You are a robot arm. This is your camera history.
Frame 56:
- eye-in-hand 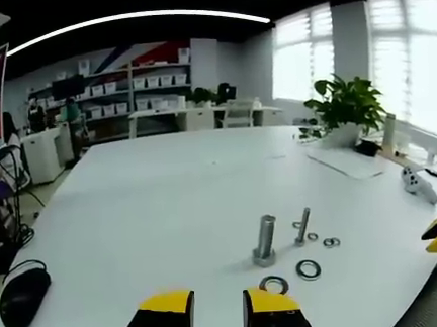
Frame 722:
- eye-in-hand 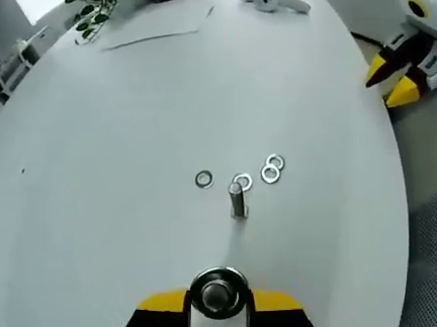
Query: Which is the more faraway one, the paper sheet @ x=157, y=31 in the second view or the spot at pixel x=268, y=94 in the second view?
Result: The paper sheet @ x=157, y=31 in the second view
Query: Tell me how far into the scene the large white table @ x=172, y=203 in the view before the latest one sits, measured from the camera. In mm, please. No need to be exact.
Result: Around 417 millimeters
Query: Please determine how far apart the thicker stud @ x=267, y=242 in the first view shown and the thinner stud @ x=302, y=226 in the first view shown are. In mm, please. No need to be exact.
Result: Around 69 millimeters
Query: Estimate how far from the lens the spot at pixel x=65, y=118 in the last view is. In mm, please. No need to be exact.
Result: Around 319 millimeters
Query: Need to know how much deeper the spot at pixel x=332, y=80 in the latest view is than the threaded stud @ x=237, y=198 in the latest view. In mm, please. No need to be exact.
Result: Around 117 millimeters
